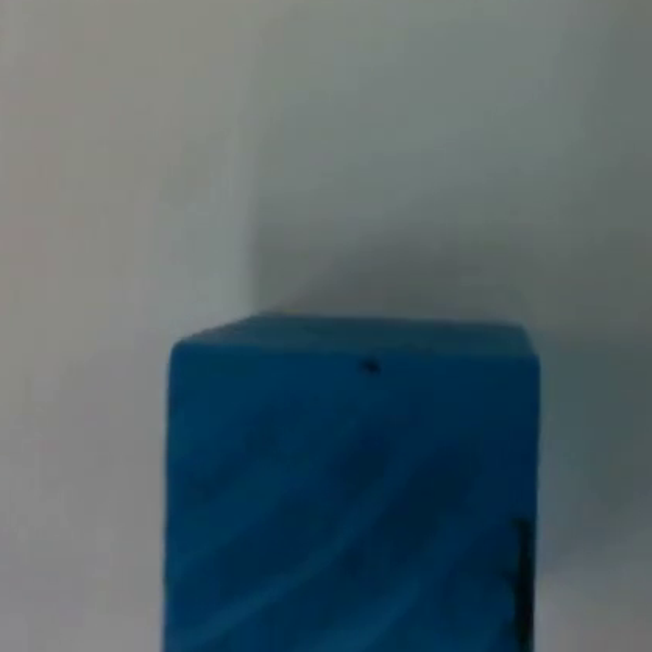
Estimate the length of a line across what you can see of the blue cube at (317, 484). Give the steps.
Real span ≈ 4.9 cm
Opposite edges: (167, 484), (535, 484)
Span in the image = 535 − 167 = 368 px
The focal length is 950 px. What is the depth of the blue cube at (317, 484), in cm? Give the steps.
Depth = focal length × real span ÷ span in the image = 950 × 4.9 ÷ 368 = 12.6 cm
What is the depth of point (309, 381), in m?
0.13
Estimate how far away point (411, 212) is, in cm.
17.8
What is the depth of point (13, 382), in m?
0.18
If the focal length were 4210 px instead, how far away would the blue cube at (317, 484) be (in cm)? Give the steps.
Depth = focal length × real span ÷ span in the image = 4210 × 4.9 ÷ 368 = 56.1 cm
